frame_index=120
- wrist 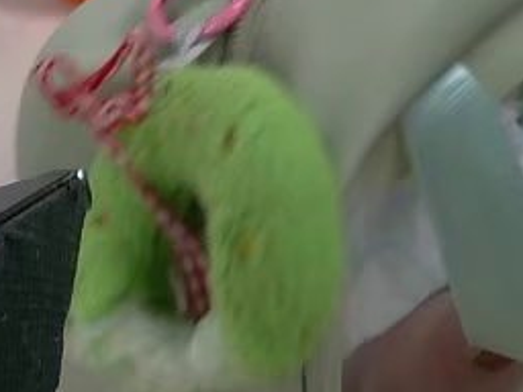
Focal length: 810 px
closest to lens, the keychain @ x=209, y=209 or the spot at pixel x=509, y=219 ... keychain @ x=209, y=209
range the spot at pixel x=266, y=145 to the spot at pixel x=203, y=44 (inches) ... 1.5
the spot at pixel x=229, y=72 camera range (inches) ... 5.7
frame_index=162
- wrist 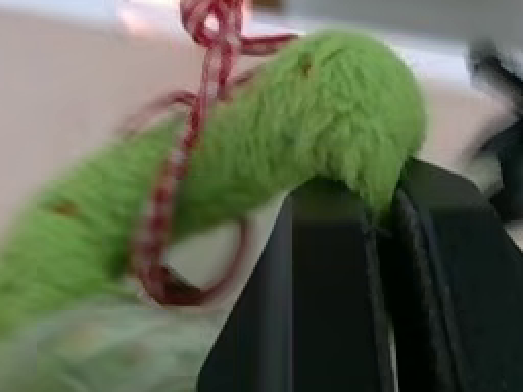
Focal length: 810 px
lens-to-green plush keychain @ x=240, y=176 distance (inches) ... 4.3
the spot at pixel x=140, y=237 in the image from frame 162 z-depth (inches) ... 4.8
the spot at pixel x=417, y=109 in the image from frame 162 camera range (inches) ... 3.9
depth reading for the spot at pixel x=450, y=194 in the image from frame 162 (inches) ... 3.2
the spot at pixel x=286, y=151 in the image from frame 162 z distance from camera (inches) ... 3.9
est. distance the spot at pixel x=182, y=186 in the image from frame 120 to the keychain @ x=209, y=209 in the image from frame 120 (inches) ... 0.4
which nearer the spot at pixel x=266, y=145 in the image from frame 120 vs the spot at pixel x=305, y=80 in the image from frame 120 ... spot at pixel x=266, y=145 in the image from frame 120
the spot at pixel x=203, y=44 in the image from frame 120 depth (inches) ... 6.4
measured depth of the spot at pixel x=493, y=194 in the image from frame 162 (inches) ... 10.8
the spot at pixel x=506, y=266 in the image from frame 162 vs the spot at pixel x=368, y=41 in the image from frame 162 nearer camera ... spot at pixel x=506, y=266 in the image from frame 162
